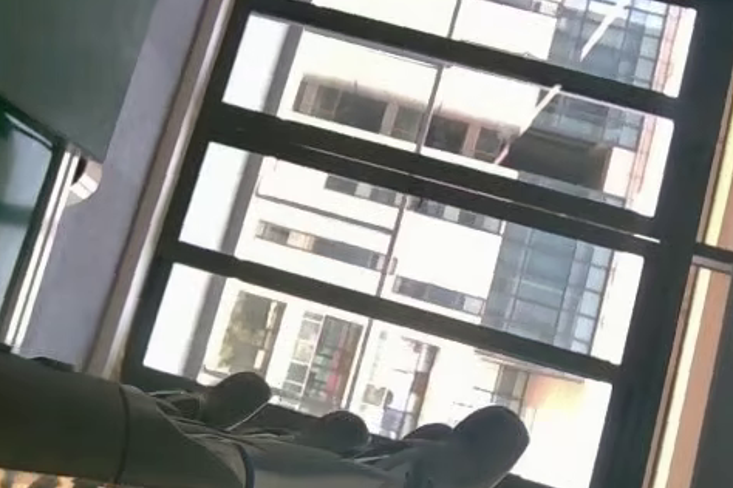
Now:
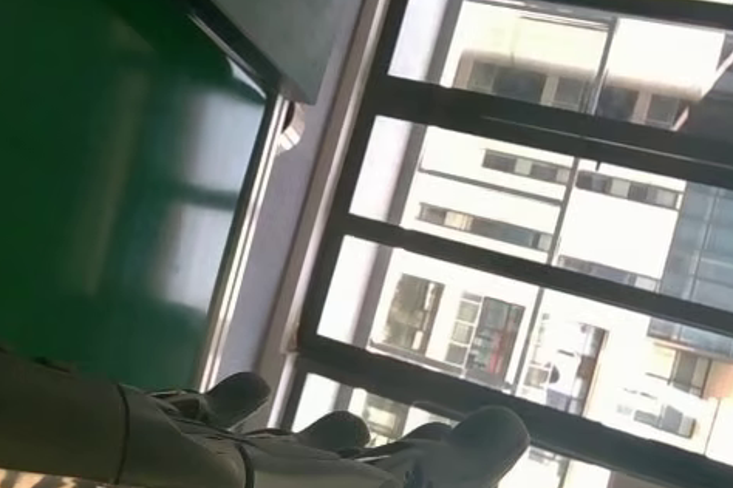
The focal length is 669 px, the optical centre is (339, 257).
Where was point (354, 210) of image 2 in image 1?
[185, 238]
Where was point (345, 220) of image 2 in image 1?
[175, 247]
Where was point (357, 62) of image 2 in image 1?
[191, 88]
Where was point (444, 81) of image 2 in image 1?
[282, 109]
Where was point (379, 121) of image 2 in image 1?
[212, 147]
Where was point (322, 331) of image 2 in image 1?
[148, 360]
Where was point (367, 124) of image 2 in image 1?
[199, 150]
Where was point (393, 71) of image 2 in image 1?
[228, 99]
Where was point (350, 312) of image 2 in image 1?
[183, 337]
